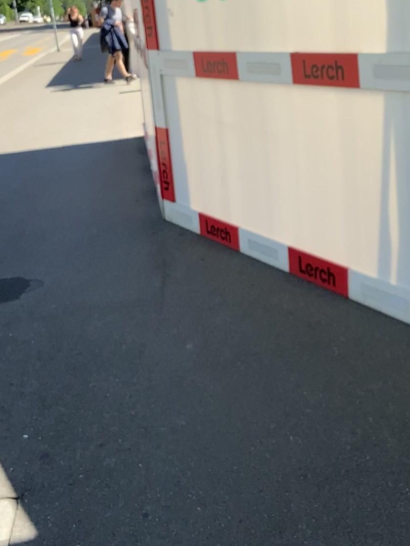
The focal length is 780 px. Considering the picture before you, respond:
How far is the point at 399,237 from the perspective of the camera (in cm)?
324

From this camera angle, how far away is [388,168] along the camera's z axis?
3.20 meters

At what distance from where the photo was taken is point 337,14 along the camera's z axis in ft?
10.5

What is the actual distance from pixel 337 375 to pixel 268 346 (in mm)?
400

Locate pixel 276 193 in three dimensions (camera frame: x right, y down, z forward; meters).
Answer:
(0.37, -0.42, 4.06)

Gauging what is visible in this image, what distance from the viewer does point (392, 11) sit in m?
2.91

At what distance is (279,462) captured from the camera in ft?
8.08

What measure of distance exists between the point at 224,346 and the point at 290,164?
42.3 inches

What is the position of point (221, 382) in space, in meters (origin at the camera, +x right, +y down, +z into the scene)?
(0.06, 0.41, 2.99)

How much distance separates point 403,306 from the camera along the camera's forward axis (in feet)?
11.0

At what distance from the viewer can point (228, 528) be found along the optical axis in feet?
7.22

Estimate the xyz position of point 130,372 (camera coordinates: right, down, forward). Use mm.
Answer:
(-295, 390, 3162)

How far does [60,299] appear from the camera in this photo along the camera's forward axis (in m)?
4.04

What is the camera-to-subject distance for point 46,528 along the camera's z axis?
7.59 feet

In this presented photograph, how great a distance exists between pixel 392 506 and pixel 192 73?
3.01 meters
